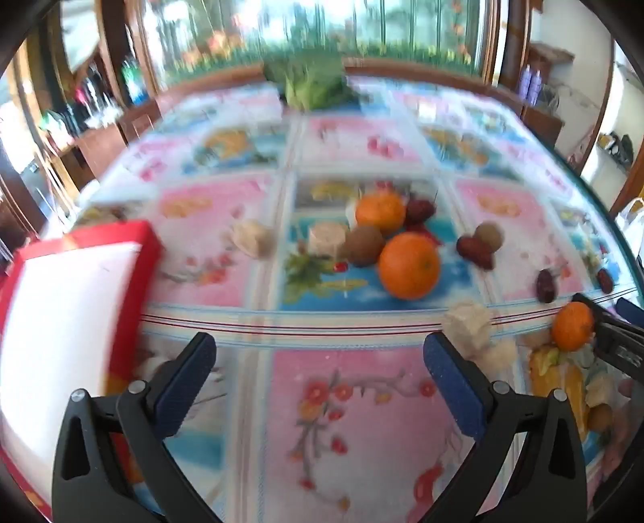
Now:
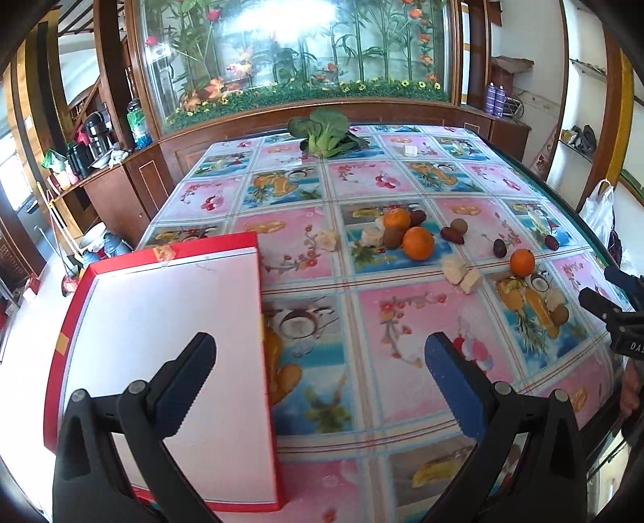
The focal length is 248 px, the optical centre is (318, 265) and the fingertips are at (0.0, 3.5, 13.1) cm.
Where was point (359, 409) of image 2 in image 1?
out of view
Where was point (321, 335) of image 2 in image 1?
[196, 415]
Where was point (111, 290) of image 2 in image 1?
[32, 280]
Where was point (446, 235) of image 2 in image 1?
[466, 250]
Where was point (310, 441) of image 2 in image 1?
out of view
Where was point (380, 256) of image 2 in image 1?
[335, 278]
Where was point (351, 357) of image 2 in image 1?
[231, 468]
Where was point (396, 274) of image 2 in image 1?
[352, 323]
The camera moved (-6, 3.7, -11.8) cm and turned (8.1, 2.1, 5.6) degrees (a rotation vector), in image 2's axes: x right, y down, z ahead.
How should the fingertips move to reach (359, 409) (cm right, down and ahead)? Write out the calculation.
Same point in image 1: out of view, so can't triangulate
Depth ≈ 15.1 cm
Right of the camera ≈ 2.8 cm
Down from the camera ≈ 10.1 cm
Offset = (right, down, depth) - fingertips = (2.8, 10.1, 15.1) - (0.0, 3.5, 13.1) = (2.8, 6.6, 2.0) cm
Would closing now pinch that exact spot? no
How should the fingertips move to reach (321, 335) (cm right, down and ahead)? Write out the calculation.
Same point in image 1: (196, 415)
Lens distortion: too large to triangulate
Depth ≈ 19.8 cm
Right of the camera ≈ 0.2 cm
Down from the camera ≈ 5.8 cm
Offset = (right, down, depth) - fingertips = (0.2, 5.8, 19.8) - (0.0, 3.5, 13.1) = (0.2, 2.3, 6.7) cm
Would closing now pinch that exact spot? no
